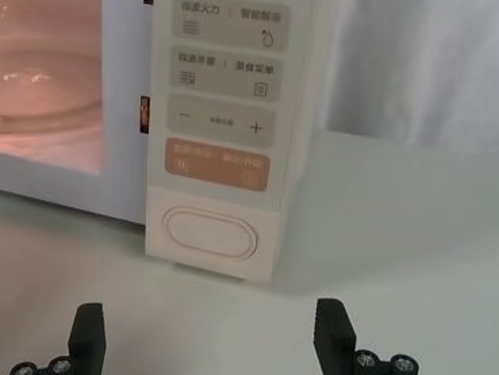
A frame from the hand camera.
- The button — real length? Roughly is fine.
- 6cm
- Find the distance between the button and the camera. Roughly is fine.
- 31cm
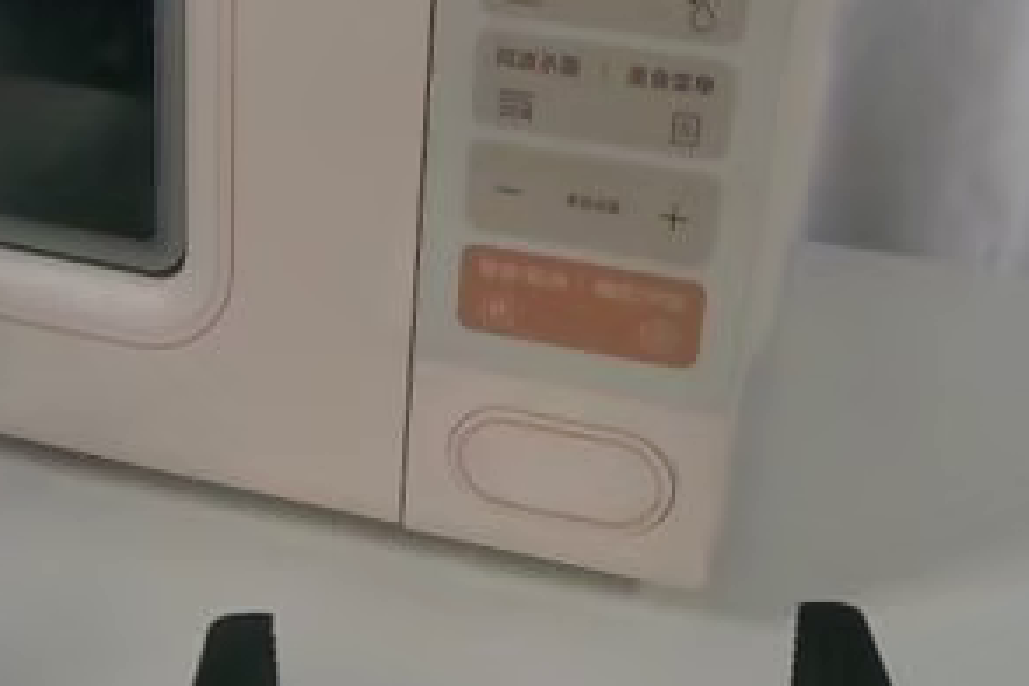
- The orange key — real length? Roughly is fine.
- 6cm
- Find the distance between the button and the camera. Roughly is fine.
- 34cm
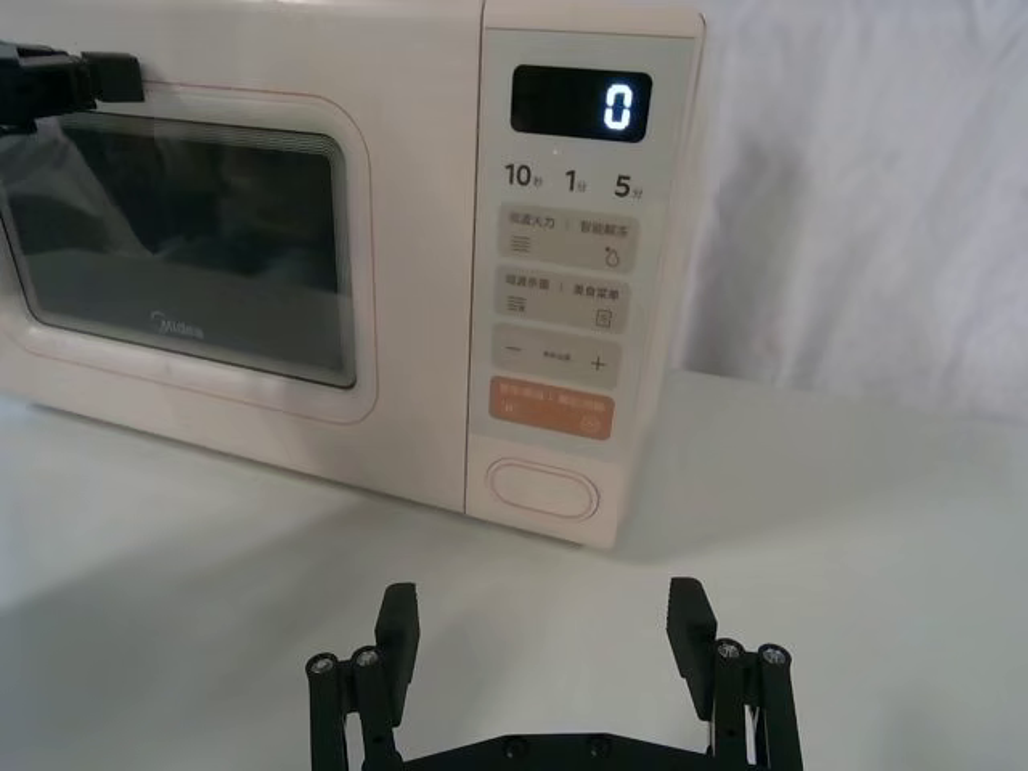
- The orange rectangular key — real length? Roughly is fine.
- 6cm
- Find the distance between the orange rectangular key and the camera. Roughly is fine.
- 29cm
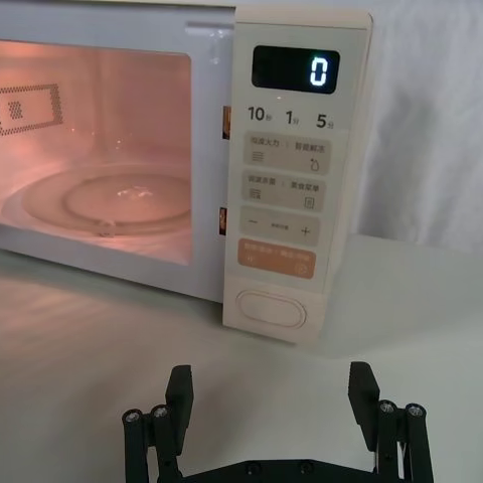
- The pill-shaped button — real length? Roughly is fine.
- 6cm
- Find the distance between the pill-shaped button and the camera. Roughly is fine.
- 32cm
